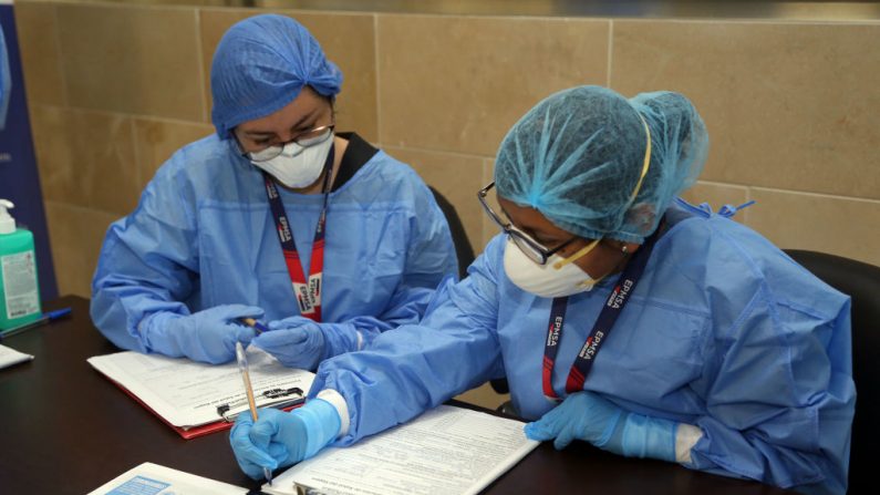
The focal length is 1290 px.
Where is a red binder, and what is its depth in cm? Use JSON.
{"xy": [195, 429], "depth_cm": 159.3}
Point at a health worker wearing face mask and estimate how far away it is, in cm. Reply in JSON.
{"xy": [273, 220], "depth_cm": 191.5}
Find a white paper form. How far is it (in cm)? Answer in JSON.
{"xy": [197, 383], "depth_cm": 171.6}
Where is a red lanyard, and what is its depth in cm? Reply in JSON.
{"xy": [291, 253], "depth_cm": 191.0}
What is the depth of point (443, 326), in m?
1.68
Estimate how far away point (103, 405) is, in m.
1.67
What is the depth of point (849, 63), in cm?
190.2
